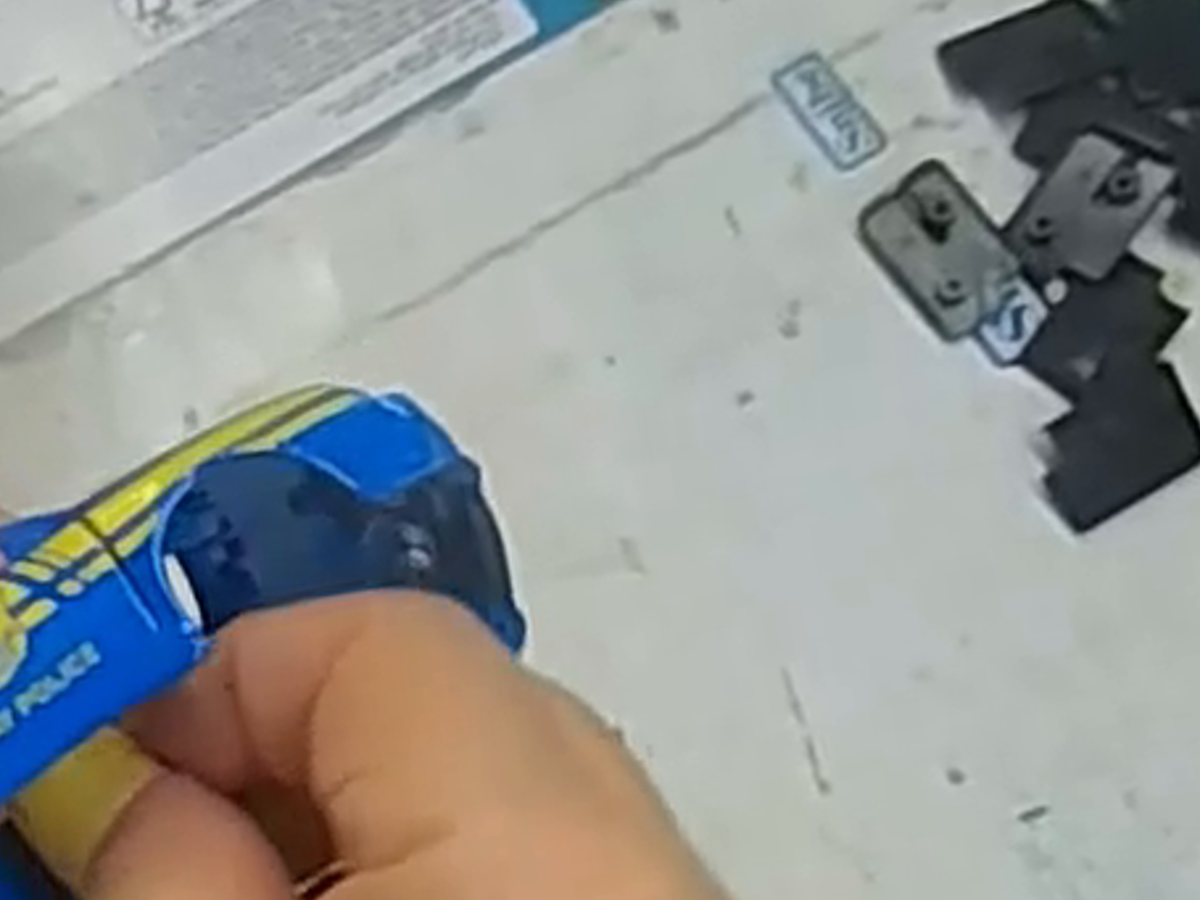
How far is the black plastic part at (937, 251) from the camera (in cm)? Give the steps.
Endpoints: (891, 187), (994, 319)
True size ≈ 2.8 cm
Size in pixels = √((994 - 891)² + (319 - 187)²) = 167 px
Focal length ≈ 2010 px
Distance from the camera = focal length · true size / size in pixels = 2010 · 2.8 / 167 = 33.7 cm
